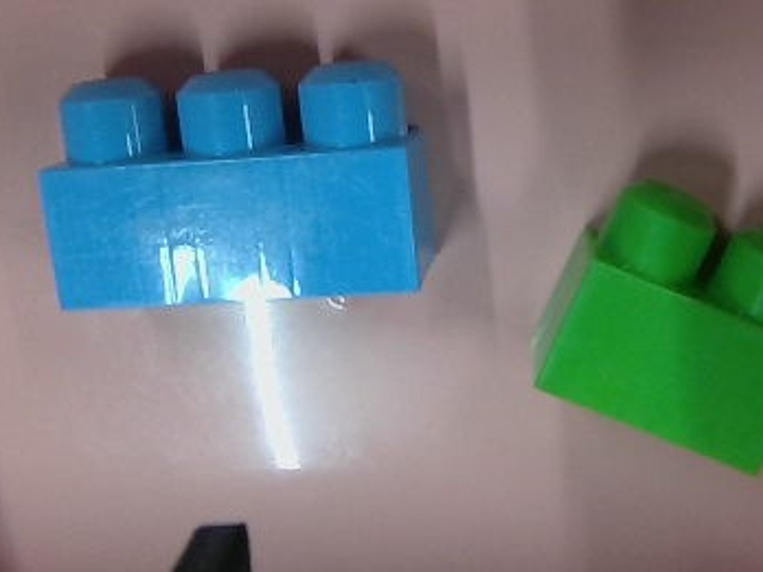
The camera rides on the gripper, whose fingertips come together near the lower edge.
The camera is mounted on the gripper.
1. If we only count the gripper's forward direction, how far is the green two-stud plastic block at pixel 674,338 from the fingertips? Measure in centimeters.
Looks like 9 cm.
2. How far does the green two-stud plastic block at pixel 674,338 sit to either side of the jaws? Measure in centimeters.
4 cm right, roughly.
